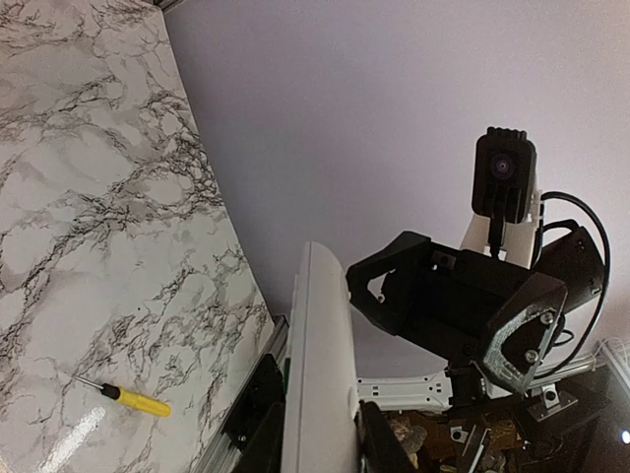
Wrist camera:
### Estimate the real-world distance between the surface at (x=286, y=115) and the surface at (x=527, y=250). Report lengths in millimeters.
485 millimeters

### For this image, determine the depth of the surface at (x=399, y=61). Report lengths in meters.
0.494 meters

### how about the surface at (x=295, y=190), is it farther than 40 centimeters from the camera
yes

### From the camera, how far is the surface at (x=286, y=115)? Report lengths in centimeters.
56.4 centimeters

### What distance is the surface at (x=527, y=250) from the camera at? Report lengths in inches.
7.3 inches

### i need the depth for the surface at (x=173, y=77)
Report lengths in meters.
0.513 meters

